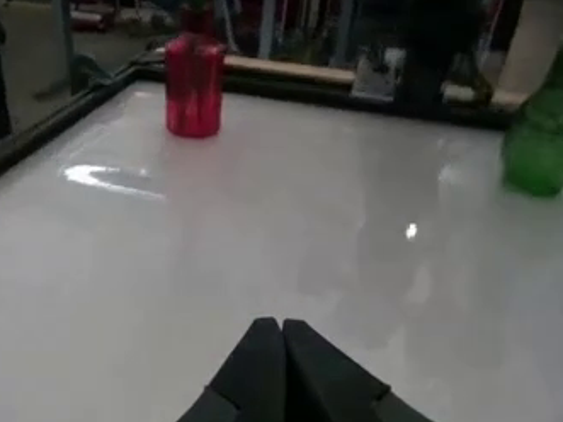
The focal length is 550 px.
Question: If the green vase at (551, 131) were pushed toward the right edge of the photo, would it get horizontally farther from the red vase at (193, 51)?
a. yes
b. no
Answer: a

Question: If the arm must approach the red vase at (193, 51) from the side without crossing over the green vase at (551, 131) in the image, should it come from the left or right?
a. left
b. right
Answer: a

